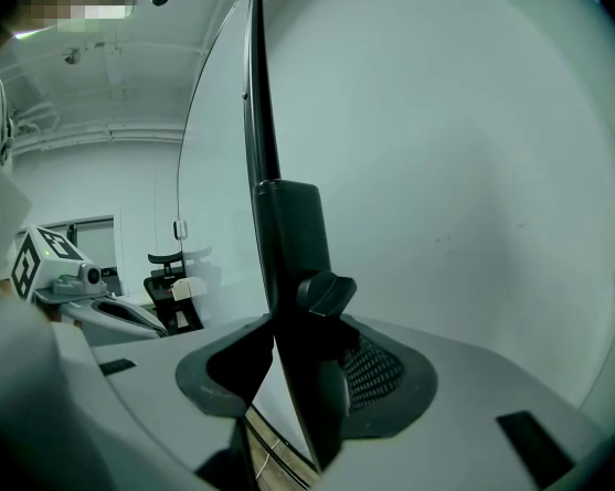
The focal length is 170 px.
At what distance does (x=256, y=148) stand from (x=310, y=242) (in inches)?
2.77

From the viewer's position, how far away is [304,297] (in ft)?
0.263

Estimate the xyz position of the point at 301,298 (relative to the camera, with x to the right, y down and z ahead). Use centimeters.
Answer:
(-0.3, 2.6, 8.1)

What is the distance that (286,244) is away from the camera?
84 mm

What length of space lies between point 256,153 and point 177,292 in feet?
3.643

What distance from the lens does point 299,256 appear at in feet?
0.285

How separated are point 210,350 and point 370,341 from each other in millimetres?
65

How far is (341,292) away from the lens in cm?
8.5

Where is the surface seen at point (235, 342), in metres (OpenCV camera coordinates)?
(-0.031, 0.044, 0.066)

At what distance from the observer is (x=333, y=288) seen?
0.283 feet

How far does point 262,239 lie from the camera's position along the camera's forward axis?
0.085 metres

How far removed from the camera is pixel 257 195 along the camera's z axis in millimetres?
83

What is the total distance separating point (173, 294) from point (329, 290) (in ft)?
3.706

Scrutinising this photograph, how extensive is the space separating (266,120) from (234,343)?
13.2 centimetres

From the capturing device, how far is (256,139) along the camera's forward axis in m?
0.094

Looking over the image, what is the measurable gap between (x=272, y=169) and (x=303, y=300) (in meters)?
0.079

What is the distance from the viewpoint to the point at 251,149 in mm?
96

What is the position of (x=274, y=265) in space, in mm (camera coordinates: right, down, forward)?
(-17, 10, 84)
